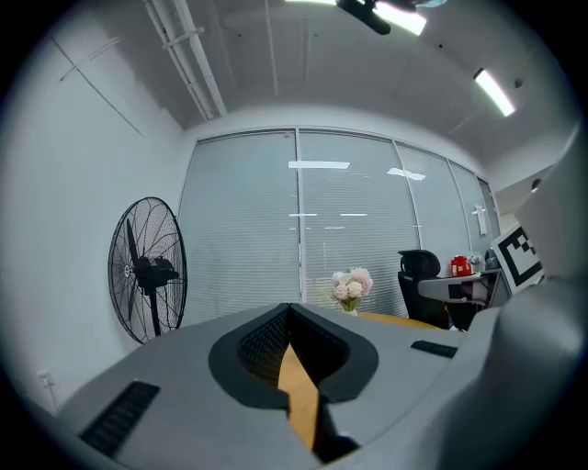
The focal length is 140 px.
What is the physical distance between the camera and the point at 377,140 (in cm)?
125.3

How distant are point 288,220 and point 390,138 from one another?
62.76 inches

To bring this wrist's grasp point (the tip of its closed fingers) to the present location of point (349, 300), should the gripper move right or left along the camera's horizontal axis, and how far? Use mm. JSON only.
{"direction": "right", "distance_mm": 168}

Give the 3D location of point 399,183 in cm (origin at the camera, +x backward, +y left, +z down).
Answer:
(-115.4, -106.4, -52.1)

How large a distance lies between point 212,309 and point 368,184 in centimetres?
169.7

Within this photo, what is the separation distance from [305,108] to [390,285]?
6.717 feet

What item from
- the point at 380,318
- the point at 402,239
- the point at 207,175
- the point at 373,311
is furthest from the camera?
the point at 207,175

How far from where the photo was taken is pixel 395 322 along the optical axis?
0.613m

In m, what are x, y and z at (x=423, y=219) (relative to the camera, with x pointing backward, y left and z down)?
(-1.091, -1.298, -0.150)

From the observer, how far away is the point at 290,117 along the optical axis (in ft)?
4.169

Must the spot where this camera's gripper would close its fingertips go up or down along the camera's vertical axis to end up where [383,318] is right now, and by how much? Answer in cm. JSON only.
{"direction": "down", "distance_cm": 46.1}

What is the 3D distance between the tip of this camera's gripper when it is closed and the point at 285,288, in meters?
0.926

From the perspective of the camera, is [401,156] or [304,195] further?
[401,156]

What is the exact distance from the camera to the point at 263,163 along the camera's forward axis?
116.2cm

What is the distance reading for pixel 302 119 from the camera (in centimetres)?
126.4

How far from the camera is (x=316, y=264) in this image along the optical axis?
1000 millimetres

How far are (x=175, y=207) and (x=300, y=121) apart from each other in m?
1.544

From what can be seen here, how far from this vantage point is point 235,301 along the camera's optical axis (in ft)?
3.097

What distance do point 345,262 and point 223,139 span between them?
5.544ft

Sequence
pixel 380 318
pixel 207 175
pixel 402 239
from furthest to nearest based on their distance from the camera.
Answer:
pixel 207 175
pixel 402 239
pixel 380 318

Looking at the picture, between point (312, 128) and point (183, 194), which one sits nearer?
point (183, 194)

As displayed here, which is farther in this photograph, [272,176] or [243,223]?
[272,176]

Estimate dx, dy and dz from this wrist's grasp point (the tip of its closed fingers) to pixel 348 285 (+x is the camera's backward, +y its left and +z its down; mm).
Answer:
(-248, -145, 86)

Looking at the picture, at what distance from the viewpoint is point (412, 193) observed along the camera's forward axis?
1134 millimetres

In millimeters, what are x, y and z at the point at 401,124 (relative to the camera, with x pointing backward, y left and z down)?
(-1322, -1485, -1529)

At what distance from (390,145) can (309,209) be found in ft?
4.338

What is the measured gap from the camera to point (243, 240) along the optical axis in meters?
1.032
